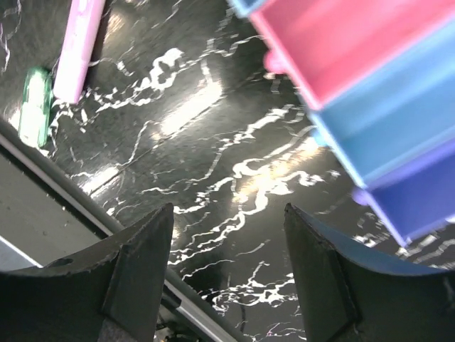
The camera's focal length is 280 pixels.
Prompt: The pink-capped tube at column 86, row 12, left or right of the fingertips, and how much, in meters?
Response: left: 0.117

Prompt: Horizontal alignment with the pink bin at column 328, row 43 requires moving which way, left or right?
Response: right

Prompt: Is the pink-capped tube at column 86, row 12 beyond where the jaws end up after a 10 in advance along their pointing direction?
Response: No.

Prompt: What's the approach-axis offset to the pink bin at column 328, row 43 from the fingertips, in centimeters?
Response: 15.3

